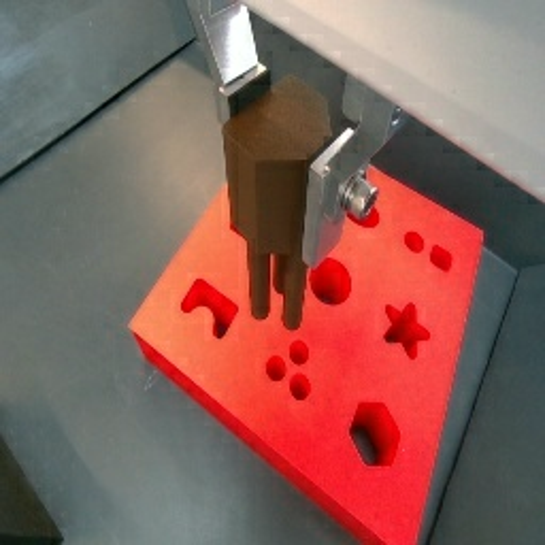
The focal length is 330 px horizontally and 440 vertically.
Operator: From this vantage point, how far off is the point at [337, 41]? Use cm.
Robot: 8 centimeters
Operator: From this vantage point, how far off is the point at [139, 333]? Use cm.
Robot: 26 centimeters
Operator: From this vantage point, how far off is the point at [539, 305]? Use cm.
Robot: 31 centimeters
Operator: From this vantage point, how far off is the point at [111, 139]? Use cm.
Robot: 41 centimeters
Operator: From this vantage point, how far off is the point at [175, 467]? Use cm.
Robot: 26 centimeters
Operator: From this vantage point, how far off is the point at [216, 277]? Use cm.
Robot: 28 centimeters
